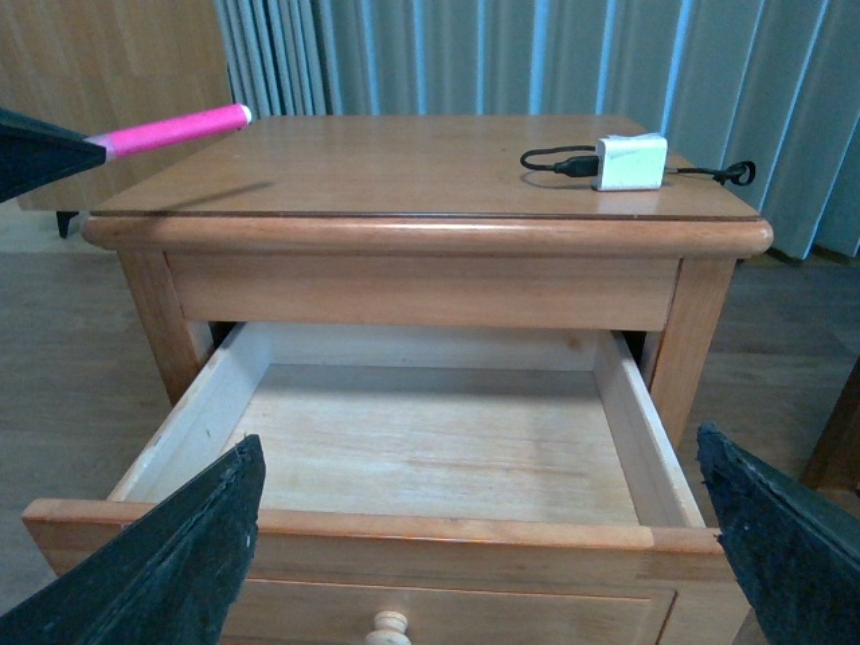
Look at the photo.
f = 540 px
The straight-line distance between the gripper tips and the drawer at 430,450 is 36 cm.
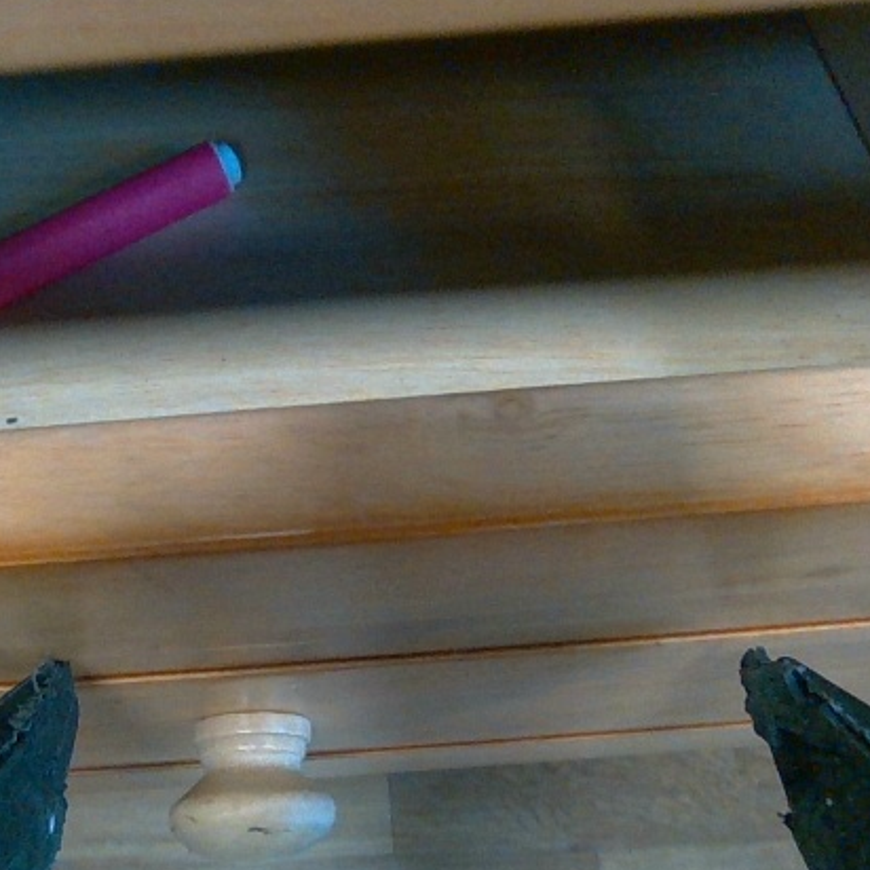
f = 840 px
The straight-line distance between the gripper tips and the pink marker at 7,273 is 15 cm.
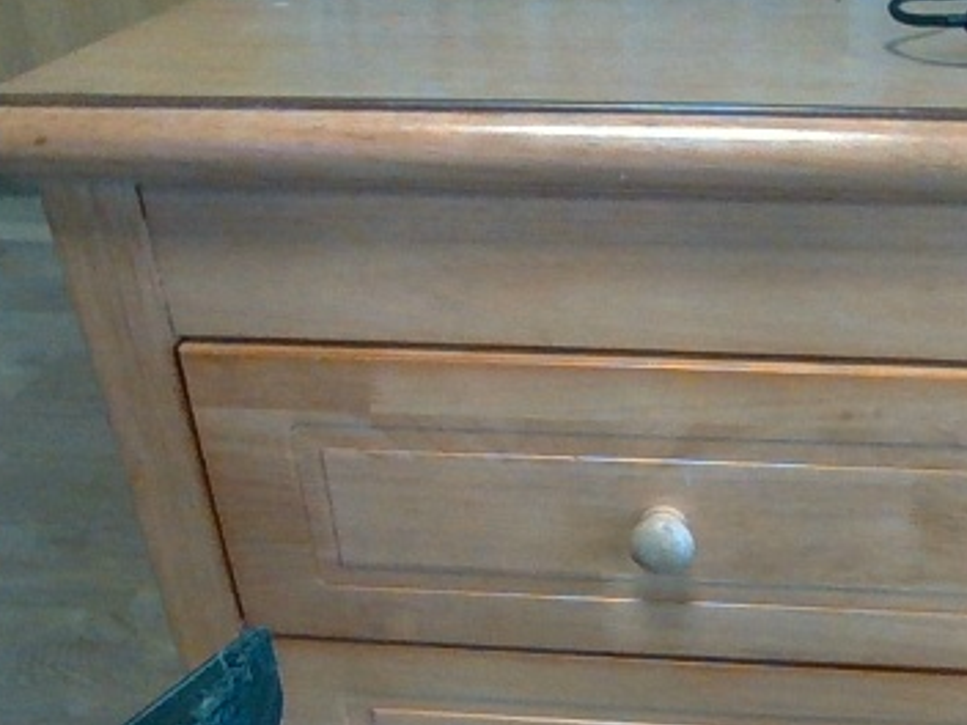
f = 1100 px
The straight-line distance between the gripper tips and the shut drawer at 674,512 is 33 cm.
